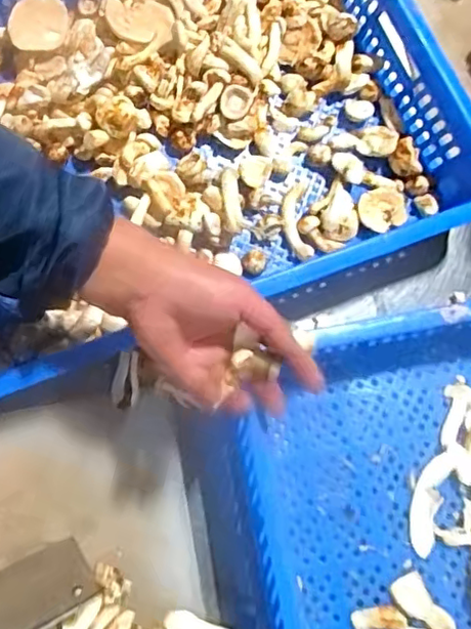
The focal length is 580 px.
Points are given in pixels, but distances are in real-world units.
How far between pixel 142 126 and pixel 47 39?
0.146 m

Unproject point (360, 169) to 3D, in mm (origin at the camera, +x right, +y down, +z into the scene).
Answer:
(138, -165, 658)

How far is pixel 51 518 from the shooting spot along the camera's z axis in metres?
0.574

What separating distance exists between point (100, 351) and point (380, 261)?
33.5 cm

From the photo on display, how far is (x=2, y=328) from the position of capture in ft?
1.915

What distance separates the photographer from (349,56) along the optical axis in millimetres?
666

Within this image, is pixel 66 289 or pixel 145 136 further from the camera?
pixel 145 136

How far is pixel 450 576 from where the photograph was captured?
0.635 meters

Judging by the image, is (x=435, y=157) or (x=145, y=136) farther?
(x=435, y=157)

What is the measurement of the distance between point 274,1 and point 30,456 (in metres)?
0.561

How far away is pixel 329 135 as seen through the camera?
2.195 ft

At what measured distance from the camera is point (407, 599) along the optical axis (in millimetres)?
629

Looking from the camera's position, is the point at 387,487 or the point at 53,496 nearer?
the point at 53,496

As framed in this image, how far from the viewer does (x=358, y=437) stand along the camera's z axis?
640 millimetres

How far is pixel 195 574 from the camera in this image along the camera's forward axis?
59.4 cm

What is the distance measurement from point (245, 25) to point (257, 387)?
0.419 metres

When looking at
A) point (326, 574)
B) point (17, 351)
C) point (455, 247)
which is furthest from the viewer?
point (455, 247)

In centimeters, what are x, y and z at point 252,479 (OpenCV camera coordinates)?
(0.9, 14.6, 62.1)

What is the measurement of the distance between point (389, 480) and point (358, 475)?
28mm

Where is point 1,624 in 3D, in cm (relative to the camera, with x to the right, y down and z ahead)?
(-18.0, 22.3, 48.5)

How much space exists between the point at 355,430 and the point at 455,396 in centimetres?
10.5

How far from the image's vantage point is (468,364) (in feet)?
2.197

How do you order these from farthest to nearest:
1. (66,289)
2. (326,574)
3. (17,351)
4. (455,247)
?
(455,247) > (326,574) > (17,351) > (66,289)
